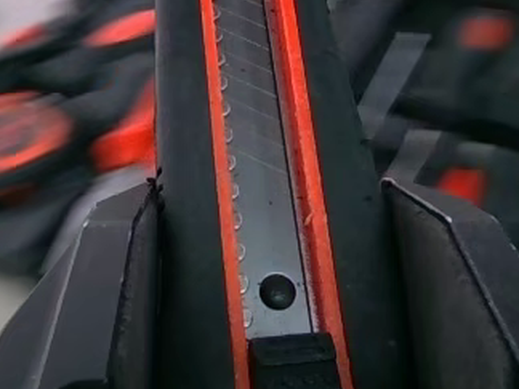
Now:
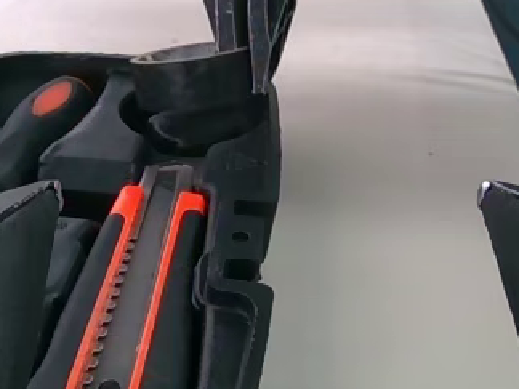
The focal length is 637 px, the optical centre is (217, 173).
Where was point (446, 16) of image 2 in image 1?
out of view
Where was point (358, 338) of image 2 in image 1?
out of view
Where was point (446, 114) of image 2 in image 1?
out of view
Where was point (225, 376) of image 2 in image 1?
out of view
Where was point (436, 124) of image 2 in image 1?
out of view
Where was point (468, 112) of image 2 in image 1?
out of view
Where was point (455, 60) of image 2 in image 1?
out of view
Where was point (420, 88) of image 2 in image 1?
out of view
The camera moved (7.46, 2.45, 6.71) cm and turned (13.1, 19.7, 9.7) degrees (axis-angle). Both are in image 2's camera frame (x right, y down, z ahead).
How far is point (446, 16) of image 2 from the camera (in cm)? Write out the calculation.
Same point in image 1: out of view, so can't triangulate
Depth ≈ 43.1 cm
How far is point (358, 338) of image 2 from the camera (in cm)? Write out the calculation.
Same point in image 1: out of view, so can't triangulate
Depth ≈ 18.1 cm
